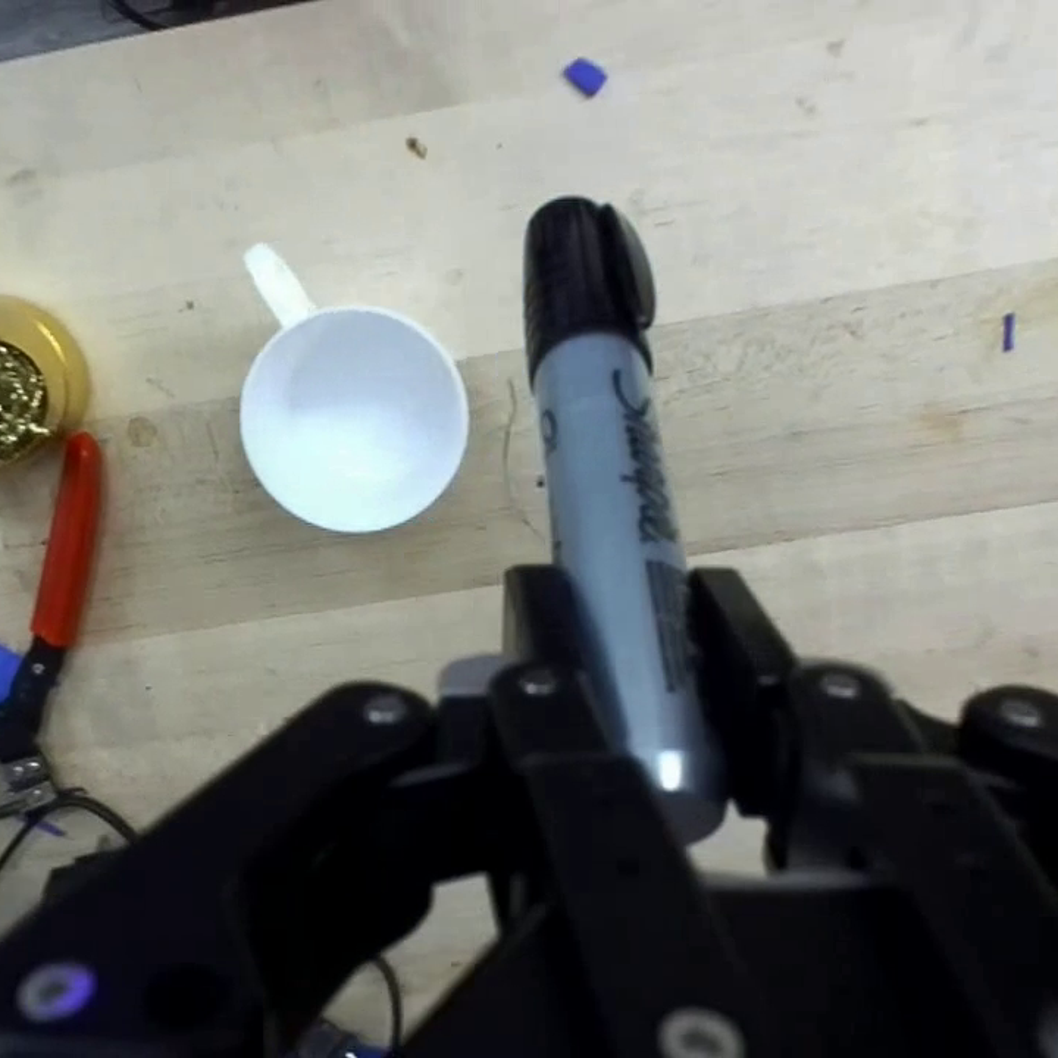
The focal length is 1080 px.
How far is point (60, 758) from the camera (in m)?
0.47
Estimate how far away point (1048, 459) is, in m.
0.42
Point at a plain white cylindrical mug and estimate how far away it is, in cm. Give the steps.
Pixel: (351, 401)
Edge pixels: (252, 365), (455, 471)
Apparent size = √((455 - 252)² + (471 - 365)²) = 229 px
True size ≈ 7.3 cm
Distance from the camera = focal length × true size / apparent size = 1080 × 7.3 / 229 = 34.4 cm
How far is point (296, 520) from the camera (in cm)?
43.7
